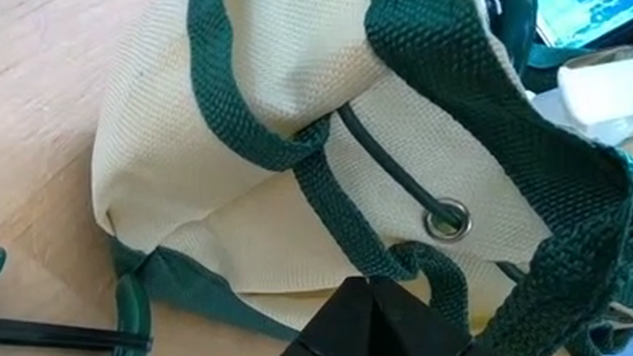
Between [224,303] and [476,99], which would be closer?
[476,99]

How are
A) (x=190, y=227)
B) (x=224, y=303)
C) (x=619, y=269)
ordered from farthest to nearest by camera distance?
(x=224, y=303) > (x=190, y=227) > (x=619, y=269)

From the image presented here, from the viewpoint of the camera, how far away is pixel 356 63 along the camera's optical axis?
0.313ft

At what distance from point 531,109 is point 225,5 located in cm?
6.4

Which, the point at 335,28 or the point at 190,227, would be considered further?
the point at 190,227

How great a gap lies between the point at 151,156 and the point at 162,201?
1.6cm

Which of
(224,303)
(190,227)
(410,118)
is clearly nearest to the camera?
(410,118)

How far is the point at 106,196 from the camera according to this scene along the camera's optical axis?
143 millimetres

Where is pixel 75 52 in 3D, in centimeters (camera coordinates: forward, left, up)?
(19.9, 9.1, 4.7)

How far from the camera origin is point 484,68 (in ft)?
0.277

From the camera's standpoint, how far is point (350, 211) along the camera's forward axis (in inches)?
4.63

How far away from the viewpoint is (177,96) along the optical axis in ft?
0.371

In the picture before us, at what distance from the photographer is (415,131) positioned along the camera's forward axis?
0.108m

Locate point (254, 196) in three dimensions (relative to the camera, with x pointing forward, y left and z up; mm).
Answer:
(130, 15, -5)

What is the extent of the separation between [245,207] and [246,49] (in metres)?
0.042

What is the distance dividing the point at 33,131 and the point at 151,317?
0.244ft

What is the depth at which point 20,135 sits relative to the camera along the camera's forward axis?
173mm

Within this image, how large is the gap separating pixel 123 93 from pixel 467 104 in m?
0.081

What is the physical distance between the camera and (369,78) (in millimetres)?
97

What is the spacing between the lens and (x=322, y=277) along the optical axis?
13.6 cm

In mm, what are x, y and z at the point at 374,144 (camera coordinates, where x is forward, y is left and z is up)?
(110, -12, 7)

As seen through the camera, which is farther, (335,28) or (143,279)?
(143,279)
